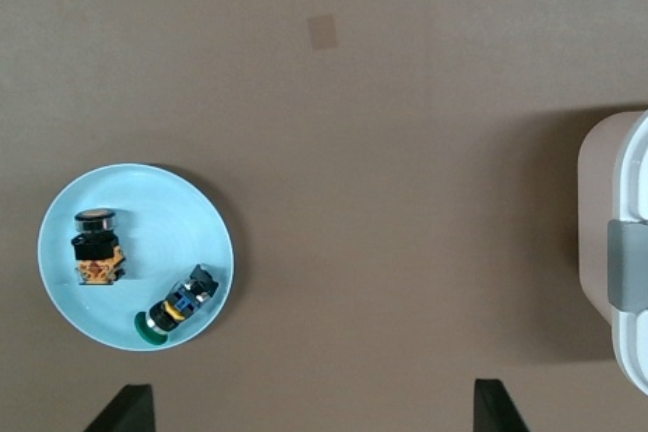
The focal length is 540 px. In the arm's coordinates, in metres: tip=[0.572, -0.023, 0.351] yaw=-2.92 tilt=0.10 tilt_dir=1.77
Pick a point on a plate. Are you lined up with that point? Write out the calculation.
Plate: pixel (171, 231)
Going straight down, the gripper lands at: (341, 184)
Gap right in the picture ≈ -0.165 m
Gap up in the picture ≈ -0.043 m
Picture right, in the arm's axes = (cos(yaw), sin(yaw)) = (cos(-2.92), sin(-2.92)) = (-0.976, -0.220)
Picture up, in the arm's axes = (-sin(yaw), cos(yaw)) = (0.220, -0.976)
Move = gap right · picture right + gap up · picture up = -0.165 · (-0.976, -0.220) + (-0.043) · (0.220, -0.976) = (0.152, 0.078) m
New position = tip + move = (0.572, -0.023) + (0.152, 0.078) = (0.724, 0.055) m
Length of the move = √(0.152² + 0.078²) = 0.171 m
Lined up (within 0.02 m)? 0.171 ≥ 0.02, so no
